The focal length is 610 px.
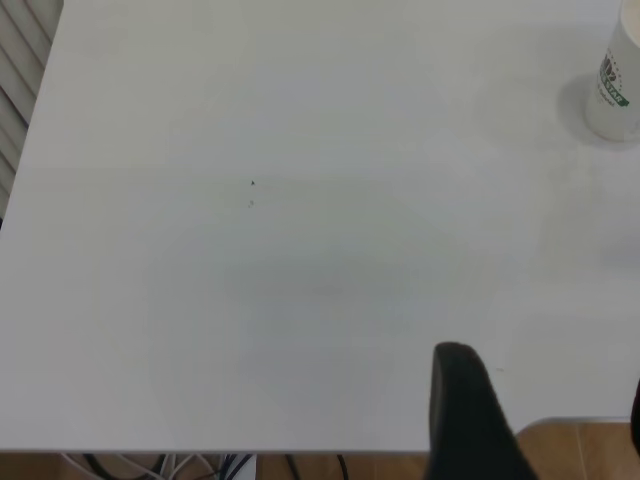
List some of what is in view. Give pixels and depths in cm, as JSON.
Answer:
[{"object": "cup", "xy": [617, 85], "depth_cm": 51.2}]

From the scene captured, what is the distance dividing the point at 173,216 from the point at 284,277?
0.378ft

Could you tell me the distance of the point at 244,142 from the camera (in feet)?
1.882

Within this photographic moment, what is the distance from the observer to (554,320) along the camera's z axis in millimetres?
490

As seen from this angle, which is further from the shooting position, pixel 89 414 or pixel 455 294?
pixel 455 294

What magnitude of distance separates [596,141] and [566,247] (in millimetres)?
121

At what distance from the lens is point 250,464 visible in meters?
1.143

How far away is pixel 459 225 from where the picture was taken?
0.530m

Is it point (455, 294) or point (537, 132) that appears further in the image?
point (537, 132)

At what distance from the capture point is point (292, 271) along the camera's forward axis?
511mm

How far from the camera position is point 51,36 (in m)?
0.682

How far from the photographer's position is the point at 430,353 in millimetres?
476

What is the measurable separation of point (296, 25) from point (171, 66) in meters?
0.136

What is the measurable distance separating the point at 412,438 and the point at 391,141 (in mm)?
269

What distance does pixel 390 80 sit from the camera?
0.607 metres

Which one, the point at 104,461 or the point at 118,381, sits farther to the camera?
the point at 104,461

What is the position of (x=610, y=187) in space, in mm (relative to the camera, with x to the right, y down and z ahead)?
(251, -53, 548)

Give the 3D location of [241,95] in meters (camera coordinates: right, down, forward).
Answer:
(-0.083, -0.148, 0.599)
